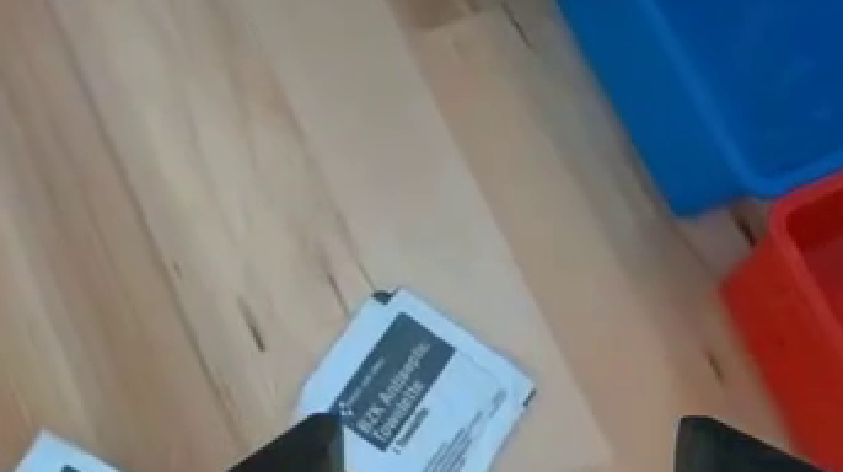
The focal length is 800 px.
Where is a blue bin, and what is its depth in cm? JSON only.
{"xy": [829, 1], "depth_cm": 29.4}
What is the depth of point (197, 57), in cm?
24.6
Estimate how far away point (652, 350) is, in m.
0.250
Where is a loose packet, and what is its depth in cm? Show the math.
Location: (416, 411)
Opposite edges: (330, 349), (493, 463)
Span in the image = √((493 − 330)² + (463 − 349)²) = 199 px
Actual span ≈ 5.7 cm
Distance = focal length × actual span ÷ span in the image = 800 × 5.7 ÷ 199 = 22.9 cm
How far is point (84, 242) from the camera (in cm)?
22.6
